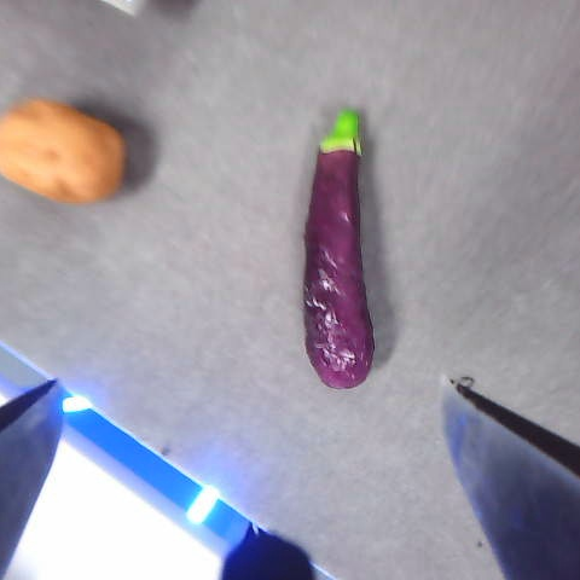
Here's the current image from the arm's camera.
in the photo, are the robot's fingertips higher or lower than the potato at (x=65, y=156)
lower
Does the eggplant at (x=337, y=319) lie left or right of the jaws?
right
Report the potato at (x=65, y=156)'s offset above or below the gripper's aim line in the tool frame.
up by 2.7 cm
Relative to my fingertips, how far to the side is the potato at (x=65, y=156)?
left by 11.7 cm
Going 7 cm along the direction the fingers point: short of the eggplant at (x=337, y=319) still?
yep
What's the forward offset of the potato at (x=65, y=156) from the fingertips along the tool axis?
22.4 cm
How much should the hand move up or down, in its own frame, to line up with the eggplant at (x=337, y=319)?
down by 5.9 cm
